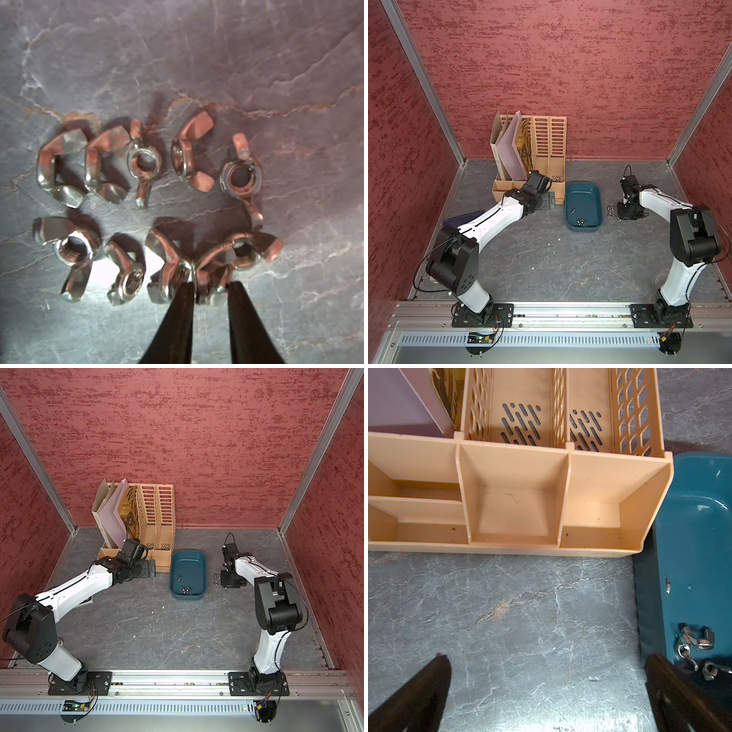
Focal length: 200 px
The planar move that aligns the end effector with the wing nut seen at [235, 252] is 0.014 metres right and 0.008 metres up.
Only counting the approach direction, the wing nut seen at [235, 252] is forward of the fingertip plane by 0.018 metres.
